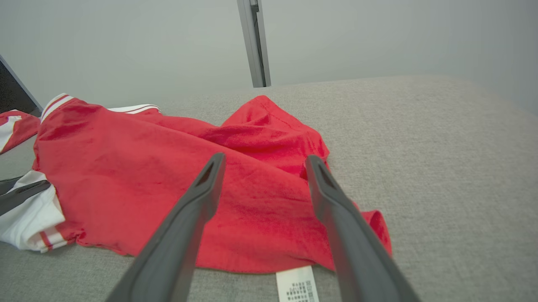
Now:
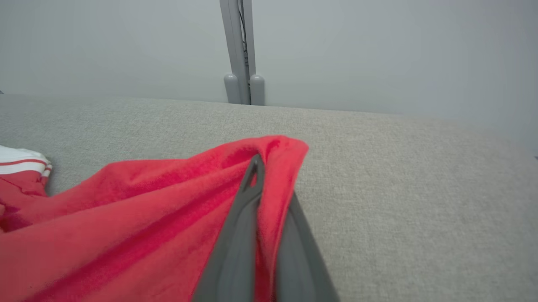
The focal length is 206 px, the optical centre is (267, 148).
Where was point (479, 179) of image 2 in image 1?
[429, 86]
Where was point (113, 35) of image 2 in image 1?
[171, 71]
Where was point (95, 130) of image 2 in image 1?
[182, 100]
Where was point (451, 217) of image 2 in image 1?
[409, 99]
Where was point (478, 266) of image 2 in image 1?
[429, 113]
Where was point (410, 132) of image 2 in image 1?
[382, 77]
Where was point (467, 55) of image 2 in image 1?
[427, 46]
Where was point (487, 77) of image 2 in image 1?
[450, 60]
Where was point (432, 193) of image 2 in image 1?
[397, 93]
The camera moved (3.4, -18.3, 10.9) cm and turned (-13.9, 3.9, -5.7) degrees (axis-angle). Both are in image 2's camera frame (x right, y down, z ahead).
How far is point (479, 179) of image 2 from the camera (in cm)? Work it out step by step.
Same point in image 1: (429, 86)
Lens distortion: too large to triangulate
Depth by eye ≈ 20.1 cm
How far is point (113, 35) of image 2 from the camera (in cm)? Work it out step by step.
Same point in image 1: (171, 71)
Lens distortion: too large to triangulate
Depth by eye ≈ 48.0 cm
